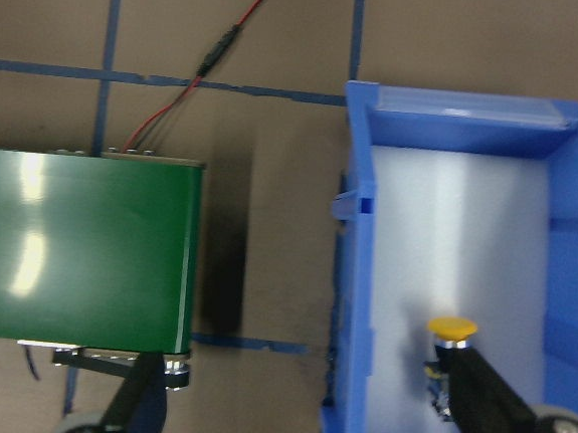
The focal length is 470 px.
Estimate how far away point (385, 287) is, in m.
0.410
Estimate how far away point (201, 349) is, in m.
0.436
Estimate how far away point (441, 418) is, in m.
0.400
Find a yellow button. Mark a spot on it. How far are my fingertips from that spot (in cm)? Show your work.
Where the fingertips would meet: pixel (304, 360), depth ≈ 16.0 cm
Yellow button: pixel (447, 328), depth ≈ 38.0 cm
Ahead = object depth - fingertip depth = 38.0 - 16.0 = 22.0 cm
Right of the fingertips ≈ 13.3 cm
Down from the fingertips ≈ 5.3 cm
Straight-line distance = √(ahead² + right² + down²) = √(22.0² + 13.3² + 5.3²) = 26.2 cm
